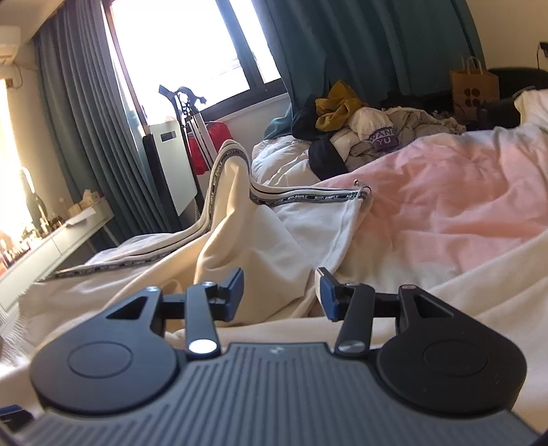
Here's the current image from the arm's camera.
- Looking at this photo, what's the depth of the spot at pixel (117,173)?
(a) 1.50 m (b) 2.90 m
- a
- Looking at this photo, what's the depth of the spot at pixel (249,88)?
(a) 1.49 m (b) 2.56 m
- a
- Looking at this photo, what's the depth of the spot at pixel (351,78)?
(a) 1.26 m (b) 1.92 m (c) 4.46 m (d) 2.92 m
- a
